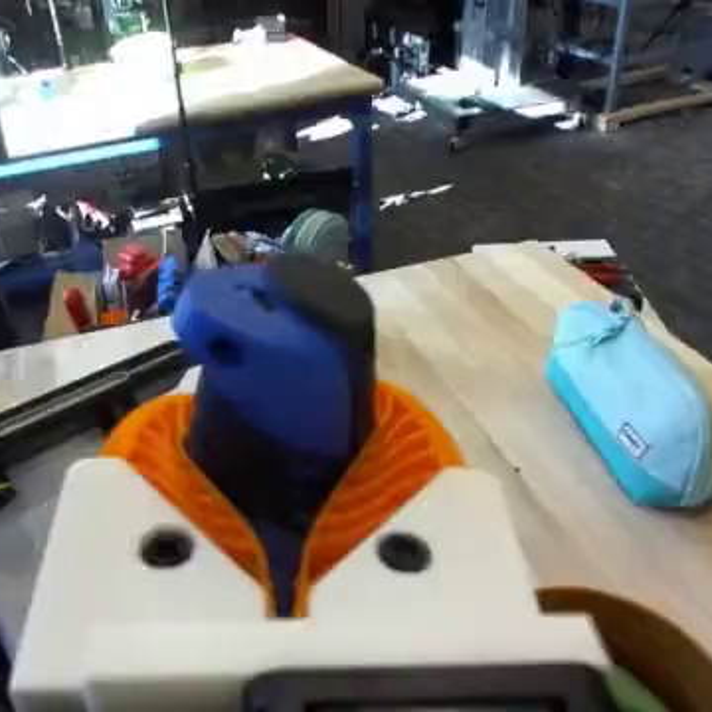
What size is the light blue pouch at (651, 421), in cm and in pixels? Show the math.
True size ≈ 22.6 cm
Edge pixels: (571, 307), (707, 502)
Size in pixels = √((707 - 571)² + (502 - 307)²) = 238 px
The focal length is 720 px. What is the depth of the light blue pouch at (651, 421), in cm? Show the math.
Depth = focal length · true size / size in pixels = 720 · 22.6 / 238 = 68.4 cm
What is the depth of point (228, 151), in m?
2.482
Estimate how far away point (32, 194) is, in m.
2.891
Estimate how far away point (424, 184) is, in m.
3.220
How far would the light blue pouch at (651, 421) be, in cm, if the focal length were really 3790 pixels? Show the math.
Depth = focal length · true size / size in pixels = 3790 · 22.6 / 238 = 359.9 cm
